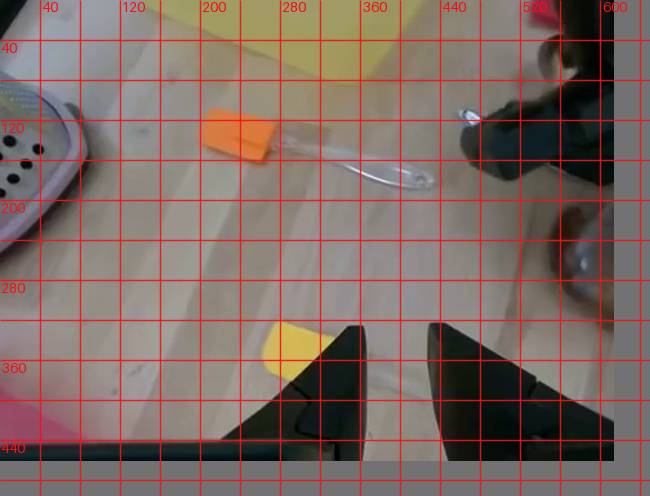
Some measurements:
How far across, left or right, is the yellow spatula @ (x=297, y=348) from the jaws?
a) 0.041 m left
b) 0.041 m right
a
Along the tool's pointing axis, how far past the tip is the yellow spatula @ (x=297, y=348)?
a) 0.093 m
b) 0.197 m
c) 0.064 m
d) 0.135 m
d
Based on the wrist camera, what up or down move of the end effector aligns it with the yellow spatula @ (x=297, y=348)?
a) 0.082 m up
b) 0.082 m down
b
